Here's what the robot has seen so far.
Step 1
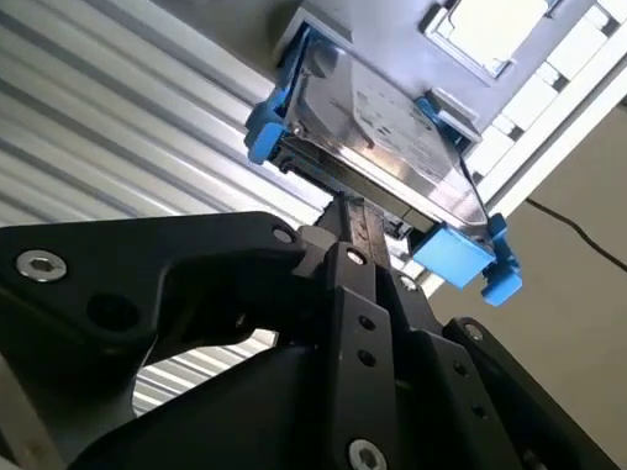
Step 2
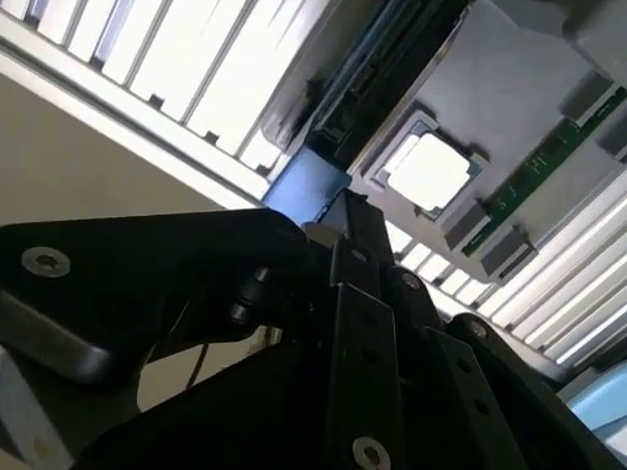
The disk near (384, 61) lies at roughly 151 mm from the camera.
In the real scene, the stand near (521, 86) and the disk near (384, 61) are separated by 175 mm, point to point.
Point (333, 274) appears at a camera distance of 110 mm.
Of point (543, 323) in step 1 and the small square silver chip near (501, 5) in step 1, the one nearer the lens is the small square silver chip near (501, 5) in step 1.
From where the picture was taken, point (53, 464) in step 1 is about 64 mm away.
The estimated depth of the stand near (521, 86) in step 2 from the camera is 289 mm.
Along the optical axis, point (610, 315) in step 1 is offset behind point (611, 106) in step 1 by 1182 mm.
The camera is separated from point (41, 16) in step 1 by 300 mm.
